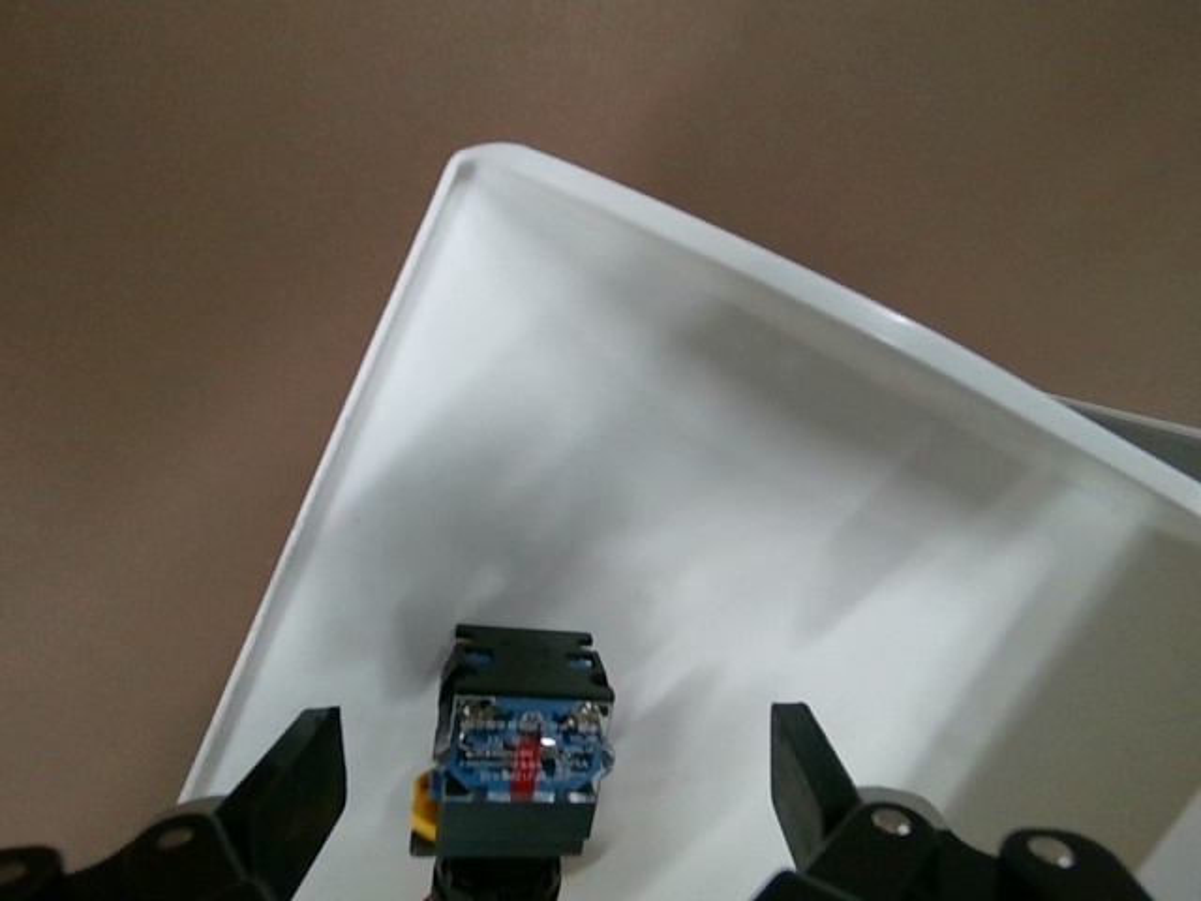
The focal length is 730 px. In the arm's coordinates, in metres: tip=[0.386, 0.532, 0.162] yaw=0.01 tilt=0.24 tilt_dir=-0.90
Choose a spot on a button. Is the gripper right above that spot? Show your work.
Button: pixel (524, 751)
Going straight down, the gripper lands at: (557, 717)
Offset right in the picture: about -0.009 m
Offset up in the picture: about 0.007 m, ignoring height (the point only appears below the landing spot because of the viewpoint)
Picture right, in the arm's axes = (cos(yaw), sin(yaw)) = (cos(0.01), sin(0.01)) = (1.000, 0.010)
Picture up, in the arm's axes = (-sin(yaw), cos(yaw)) = (-0.010, 1.000)
Move = offset right * picture right + offset up * picture up = -0.009 * (1.000, 0.010) + 0.007 * (-0.010, 1.000) = (-0.009, 0.007) m
New position = tip + move = (0.386, 0.532) + (-0.009, 0.007) = (0.377, 0.539) m
Distance to move = sqrt((-0.009)^2 + 0.007^2) = 0.011 m
Lined up (within 0.02 m)? 0.011 < 0.02, so yes
